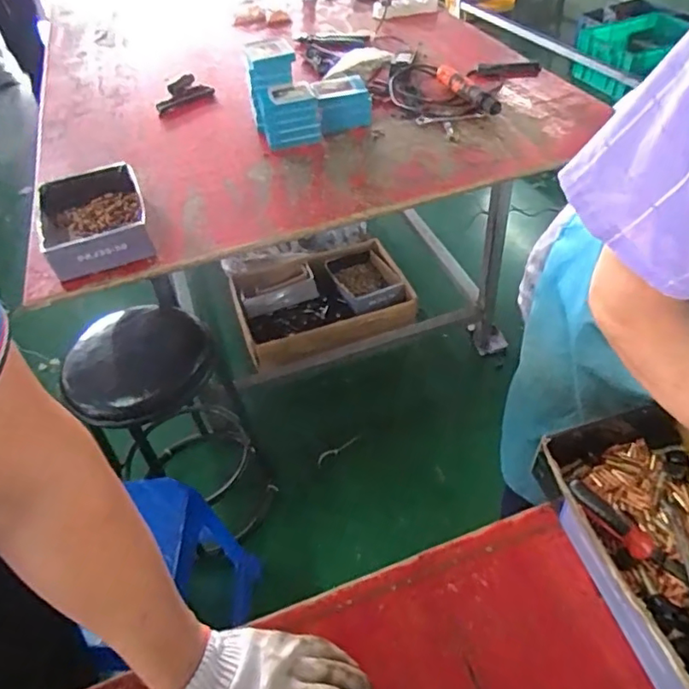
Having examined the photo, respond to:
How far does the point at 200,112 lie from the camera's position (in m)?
1.385

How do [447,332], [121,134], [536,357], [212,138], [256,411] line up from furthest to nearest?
[447,332], [256,411], [121,134], [212,138], [536,357]

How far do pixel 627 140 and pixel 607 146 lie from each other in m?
0.015

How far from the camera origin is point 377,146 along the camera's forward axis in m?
1.226

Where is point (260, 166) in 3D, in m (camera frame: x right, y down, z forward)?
(-0.178, -0.379, 1.203)

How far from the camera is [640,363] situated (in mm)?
493

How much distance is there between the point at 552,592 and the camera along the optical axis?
56.2 centimetres

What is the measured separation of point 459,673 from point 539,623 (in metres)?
0.092

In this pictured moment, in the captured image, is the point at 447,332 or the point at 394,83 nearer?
the point at 394,83

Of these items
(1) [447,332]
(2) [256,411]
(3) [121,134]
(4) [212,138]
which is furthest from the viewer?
(1) [447,332]

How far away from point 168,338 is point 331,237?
103.9 cm

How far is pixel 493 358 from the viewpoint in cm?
182.4

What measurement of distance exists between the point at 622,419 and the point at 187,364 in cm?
81.3

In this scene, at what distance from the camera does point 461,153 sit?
1181 mm

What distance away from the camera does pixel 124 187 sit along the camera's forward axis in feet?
3.689

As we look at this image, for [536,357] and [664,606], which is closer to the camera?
[664,606]

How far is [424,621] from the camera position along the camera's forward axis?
550mm

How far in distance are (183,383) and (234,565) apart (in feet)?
1.503

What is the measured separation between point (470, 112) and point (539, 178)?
128.9cm

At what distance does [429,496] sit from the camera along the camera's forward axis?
1547mm

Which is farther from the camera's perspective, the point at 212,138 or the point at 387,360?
the point at 387,360

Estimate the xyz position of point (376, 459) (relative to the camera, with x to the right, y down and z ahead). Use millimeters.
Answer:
(94, 334, 1638)

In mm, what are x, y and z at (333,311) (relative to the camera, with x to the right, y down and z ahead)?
(-37, -111, 1886)
